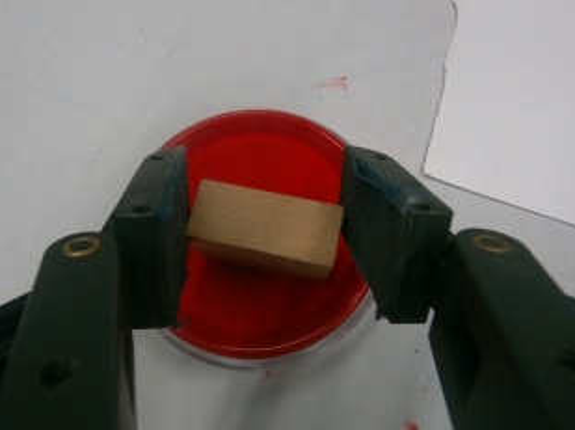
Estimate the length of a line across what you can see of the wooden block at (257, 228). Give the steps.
Real size ≈ 3.2 cm
Endpoints: (190, 216), (336, 244)
Apparent size = √((336 - 190)² + (244 - 216)²) = 149 px
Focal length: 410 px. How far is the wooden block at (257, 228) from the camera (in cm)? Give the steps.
Depth = focal length · real size / apparent size = 410 · 3.2 / 149 = 8.8 cm
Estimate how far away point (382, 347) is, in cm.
11.8
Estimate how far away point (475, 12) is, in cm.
15.4
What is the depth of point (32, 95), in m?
0.16
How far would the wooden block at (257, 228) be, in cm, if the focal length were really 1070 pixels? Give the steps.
Depth = focal length · real size / apparent size = 1070 · 3.2 / 149 = 23.0 cm
